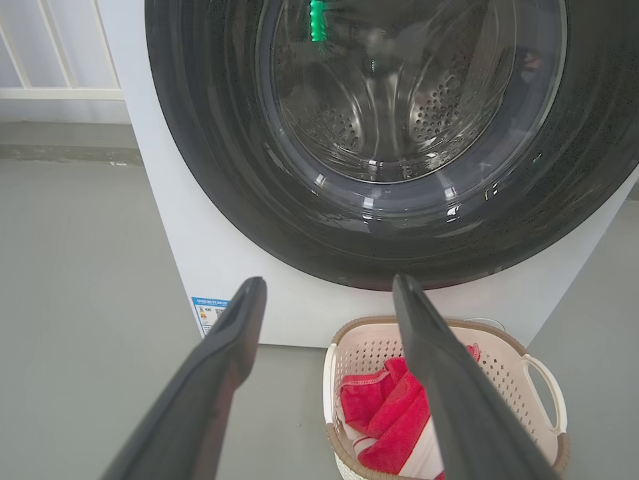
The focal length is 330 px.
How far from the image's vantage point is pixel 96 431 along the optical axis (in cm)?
48.2

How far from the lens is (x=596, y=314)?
2.211ft

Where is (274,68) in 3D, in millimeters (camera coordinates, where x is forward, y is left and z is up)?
(327, 46, 177)

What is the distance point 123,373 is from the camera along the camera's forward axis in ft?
1.831

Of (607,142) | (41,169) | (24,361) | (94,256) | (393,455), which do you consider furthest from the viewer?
(41,169)

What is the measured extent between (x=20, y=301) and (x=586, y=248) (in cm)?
102.2

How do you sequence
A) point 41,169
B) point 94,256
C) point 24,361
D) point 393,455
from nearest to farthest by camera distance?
point 393,455
point 24,361
point 94,256
point 41,169

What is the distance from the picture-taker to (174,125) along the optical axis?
32.2 cm

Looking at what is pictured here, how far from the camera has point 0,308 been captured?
65.9 cm

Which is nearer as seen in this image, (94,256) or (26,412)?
(26,412)

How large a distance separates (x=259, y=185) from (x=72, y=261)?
668 millimetres

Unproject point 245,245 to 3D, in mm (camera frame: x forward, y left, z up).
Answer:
(451, 102, -8)

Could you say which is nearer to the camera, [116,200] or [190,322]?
[190,322]

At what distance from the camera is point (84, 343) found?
60.2 centimetres

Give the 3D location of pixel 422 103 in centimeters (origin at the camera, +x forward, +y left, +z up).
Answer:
(34.7, -11.4, 15.1)

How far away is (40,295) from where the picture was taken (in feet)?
2.257

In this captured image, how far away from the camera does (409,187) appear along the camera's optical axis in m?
0.399

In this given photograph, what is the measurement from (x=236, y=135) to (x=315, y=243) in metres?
0.152

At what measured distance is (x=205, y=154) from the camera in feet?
1.114

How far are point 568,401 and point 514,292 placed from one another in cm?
24.4

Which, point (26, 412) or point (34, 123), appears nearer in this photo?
point (26, 412)

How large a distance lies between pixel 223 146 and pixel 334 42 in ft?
0.510

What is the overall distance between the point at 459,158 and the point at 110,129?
4.143 feet
